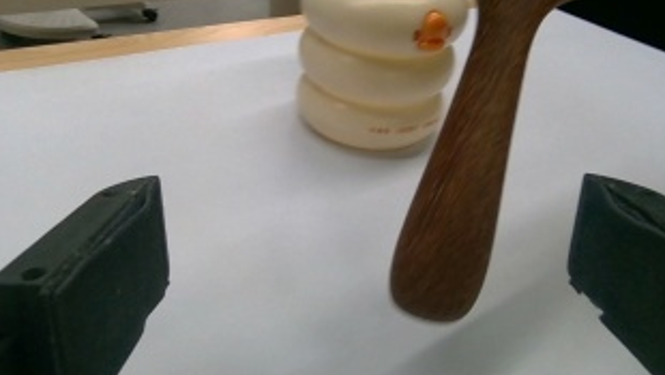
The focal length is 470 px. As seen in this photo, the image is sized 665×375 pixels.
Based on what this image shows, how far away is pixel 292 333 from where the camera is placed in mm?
199

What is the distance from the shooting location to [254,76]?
38.1 cm

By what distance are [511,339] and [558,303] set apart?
3.7 centimetres

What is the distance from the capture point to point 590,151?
337 mm

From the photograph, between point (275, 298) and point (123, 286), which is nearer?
point (123, 286)

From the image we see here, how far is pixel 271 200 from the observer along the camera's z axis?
0.263 m

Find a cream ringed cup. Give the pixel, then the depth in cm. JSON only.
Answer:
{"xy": [382, 50], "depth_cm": 26.0}

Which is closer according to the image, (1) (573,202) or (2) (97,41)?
(1) (573,202)

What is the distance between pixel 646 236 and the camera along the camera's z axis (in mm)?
76

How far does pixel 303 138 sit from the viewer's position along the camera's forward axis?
316 millimetres

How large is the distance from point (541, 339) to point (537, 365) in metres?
0.014

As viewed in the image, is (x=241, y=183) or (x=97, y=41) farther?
(x=97, y=41)

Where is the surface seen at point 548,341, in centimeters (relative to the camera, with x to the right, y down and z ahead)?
(9.4, 6.7, 20.8)

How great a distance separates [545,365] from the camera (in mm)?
198

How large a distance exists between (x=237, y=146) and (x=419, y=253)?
0.592ft

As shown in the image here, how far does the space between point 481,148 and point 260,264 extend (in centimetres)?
12.5

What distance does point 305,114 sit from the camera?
312 millimetres

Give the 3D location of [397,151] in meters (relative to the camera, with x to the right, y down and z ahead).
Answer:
(0.043, -0.025, 0.314)
